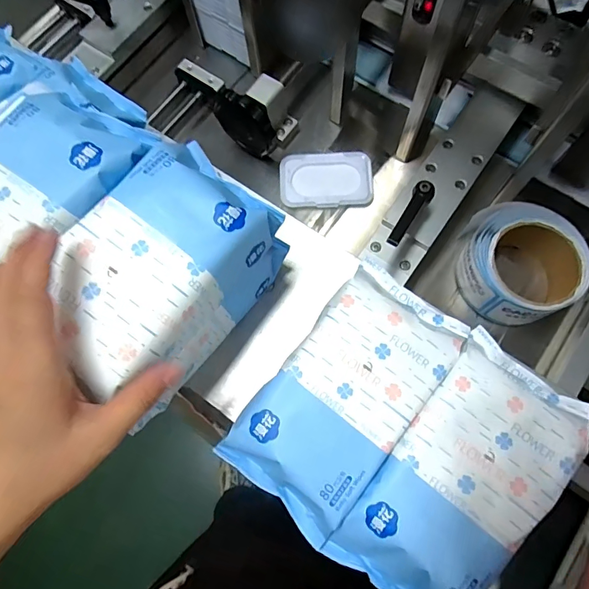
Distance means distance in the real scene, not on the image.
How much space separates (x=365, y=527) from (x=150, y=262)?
8.68 inches

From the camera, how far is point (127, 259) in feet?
0.879

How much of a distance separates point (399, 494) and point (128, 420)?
0.178 meters

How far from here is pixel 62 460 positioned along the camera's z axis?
22.1 cm

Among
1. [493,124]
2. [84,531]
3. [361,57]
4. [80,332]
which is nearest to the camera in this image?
[80,332]

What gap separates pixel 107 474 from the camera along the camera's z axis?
28.47 inches

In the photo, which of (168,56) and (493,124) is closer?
(493,124)

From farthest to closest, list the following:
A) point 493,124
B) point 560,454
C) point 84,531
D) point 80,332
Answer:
1. point 84,531
2. point 493,124
3. point 560,454
4. point 80,332

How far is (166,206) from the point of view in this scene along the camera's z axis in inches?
10.95

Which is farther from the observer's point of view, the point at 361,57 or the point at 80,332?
the point at 361,57

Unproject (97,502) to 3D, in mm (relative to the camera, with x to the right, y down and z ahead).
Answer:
(-323, 342, 711)

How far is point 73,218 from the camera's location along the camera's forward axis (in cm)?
28.4

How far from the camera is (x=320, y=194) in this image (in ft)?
1.506

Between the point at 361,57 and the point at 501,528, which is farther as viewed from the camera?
the point at 361,57

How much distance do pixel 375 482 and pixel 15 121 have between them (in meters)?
0.347

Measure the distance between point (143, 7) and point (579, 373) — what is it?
579 millimetres

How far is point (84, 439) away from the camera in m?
0.229

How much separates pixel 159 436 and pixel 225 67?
1.959 feet

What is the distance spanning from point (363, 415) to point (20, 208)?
10.36 inches

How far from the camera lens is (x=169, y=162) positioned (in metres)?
0.291

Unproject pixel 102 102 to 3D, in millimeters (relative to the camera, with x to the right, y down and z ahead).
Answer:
(-175, -175, 395)

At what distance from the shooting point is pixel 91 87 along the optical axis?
1.333 feet

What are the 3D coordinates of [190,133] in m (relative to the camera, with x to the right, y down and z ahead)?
(-0.117, -0.181, 0.487)
